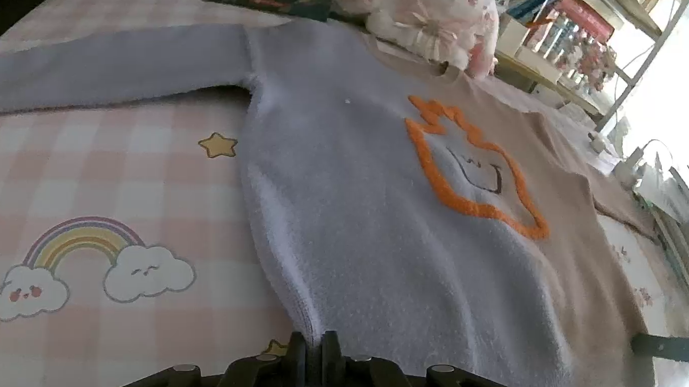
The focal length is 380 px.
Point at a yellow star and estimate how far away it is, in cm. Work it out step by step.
Pixel: (216, 145)
Opposite edges: (199, 146), (237, 143)
Size in pixels = √((237 − 199)² + (146 − 143)²) = 38 px
Physical size ≈ 2.5 cm
Depth = focal length × physical size ÷ size in pixels = 380 × 2.5 ÷ 38 = 25.0 cm
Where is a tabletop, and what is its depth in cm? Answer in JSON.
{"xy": [63, 183], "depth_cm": 17.8}
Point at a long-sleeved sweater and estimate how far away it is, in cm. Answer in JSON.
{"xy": [367, 204], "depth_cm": 23.3}
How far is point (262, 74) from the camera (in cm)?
28.1
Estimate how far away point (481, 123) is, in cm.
38.0
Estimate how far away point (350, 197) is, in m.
0.233
